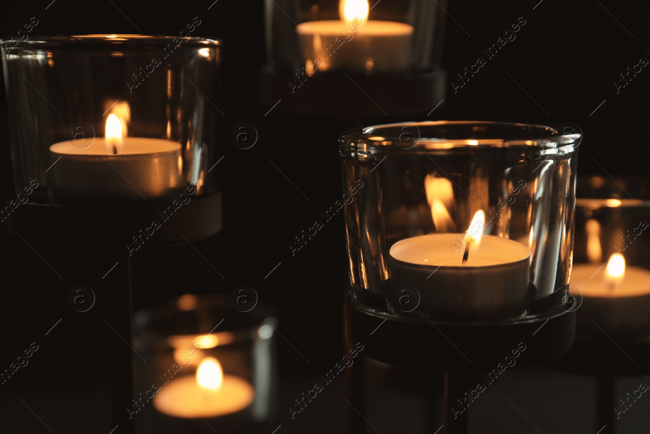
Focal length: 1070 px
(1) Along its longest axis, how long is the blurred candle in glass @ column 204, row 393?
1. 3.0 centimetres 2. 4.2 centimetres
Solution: 2
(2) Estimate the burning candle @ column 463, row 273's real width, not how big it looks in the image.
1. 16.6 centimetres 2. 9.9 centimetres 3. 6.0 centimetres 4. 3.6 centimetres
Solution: 4
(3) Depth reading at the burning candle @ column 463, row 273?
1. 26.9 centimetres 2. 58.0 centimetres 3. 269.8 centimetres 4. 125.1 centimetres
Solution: 1
